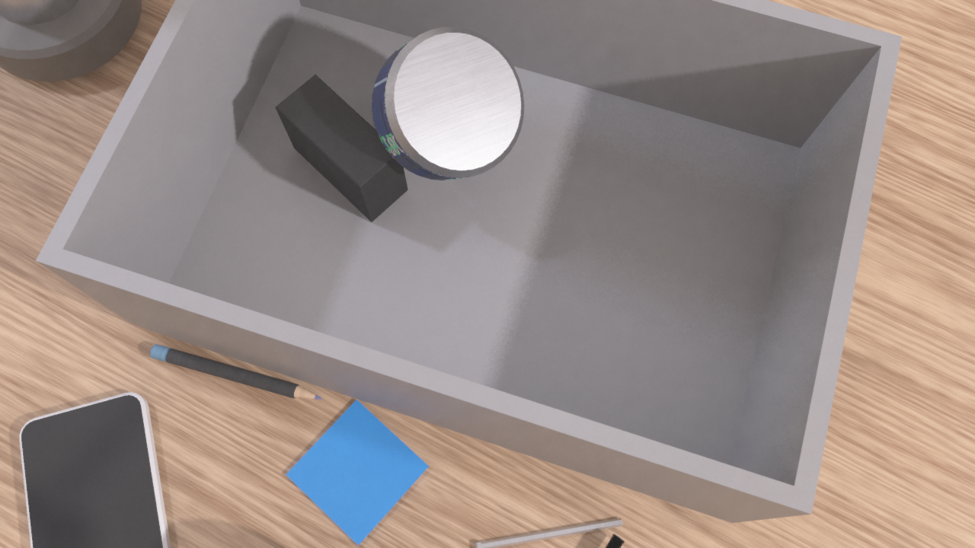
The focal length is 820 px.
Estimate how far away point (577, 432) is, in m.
0.371
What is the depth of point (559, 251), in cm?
52.3
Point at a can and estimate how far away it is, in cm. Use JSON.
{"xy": [448, 104], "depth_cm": 45.8}
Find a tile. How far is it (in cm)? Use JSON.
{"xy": [357, 471], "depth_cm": 47.9}
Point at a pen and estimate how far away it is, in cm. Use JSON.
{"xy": [230, 372], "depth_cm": 49.1}
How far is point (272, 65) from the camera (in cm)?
56.5
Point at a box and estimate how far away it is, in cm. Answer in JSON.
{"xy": [342, 148], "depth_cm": 48.5}
